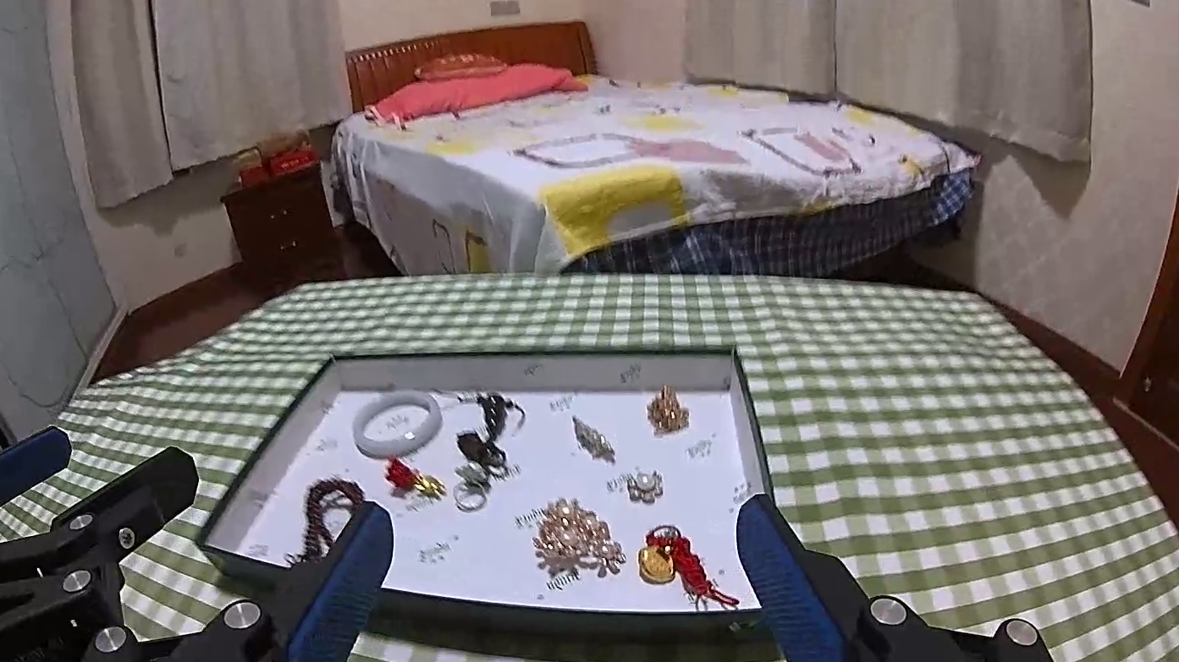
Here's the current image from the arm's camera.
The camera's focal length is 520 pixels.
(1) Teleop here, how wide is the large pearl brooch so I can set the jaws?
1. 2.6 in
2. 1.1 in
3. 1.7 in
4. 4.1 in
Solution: 3. 1.7 in
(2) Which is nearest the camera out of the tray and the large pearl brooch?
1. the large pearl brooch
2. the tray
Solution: 2. the tray
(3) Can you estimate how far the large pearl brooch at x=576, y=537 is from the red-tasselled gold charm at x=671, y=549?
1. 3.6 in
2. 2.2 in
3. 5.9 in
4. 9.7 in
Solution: 2. 2.2 in
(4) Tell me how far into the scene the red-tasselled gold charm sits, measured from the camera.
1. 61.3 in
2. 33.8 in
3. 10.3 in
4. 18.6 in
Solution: 3. 10.3 in
